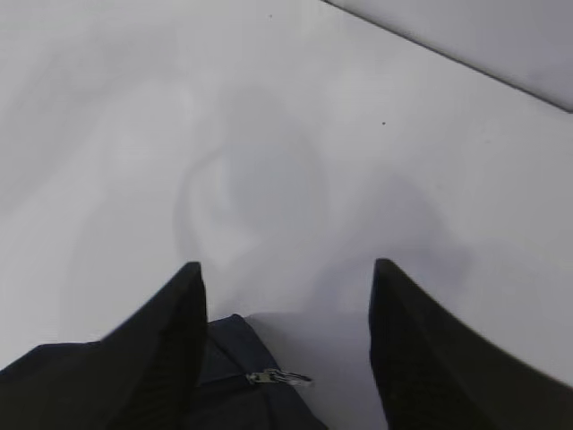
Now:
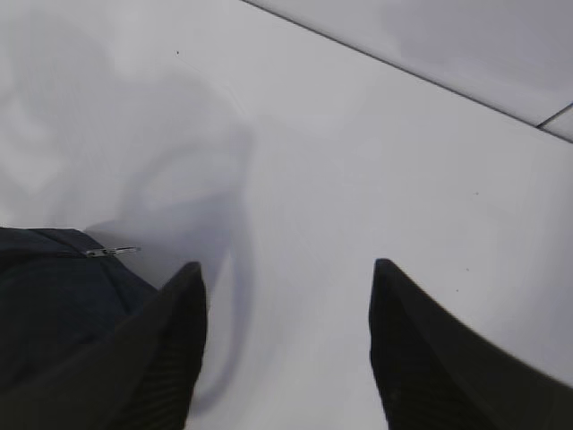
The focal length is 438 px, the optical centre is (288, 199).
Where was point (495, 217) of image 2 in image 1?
out of view
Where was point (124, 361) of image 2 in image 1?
on the gripper
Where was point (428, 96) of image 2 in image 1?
out of view
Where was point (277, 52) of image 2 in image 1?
[513, 123]
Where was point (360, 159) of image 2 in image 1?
out of view
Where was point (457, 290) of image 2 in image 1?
out of view
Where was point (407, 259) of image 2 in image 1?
out of view
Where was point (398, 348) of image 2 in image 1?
on the gripper
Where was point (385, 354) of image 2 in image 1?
on the gripper
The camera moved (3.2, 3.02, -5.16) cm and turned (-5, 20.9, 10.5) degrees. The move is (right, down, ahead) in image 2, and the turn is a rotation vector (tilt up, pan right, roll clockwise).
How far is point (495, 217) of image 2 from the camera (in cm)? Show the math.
In image 1: out of view, so can't triangulate
Estimated depth ~ 33.4 cm
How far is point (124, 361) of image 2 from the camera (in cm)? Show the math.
In image 1: it moves with the camera, so can't triangulate
Estimated depth ~ 7.2 cm
